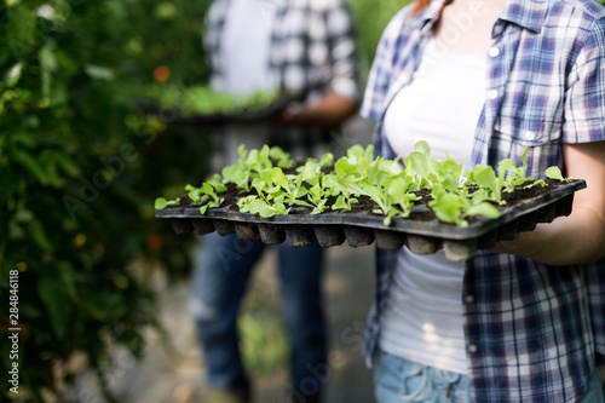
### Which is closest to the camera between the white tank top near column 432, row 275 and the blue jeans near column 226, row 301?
The white tank top

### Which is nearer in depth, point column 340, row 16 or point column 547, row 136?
Point column 547, row 136

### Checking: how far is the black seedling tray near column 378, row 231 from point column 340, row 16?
Approximately 3.8 feet

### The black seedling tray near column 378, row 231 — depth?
Approximately 3.6 feet

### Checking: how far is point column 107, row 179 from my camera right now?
Approximately 6.6 feet

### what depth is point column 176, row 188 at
Approximately 8.6 feet

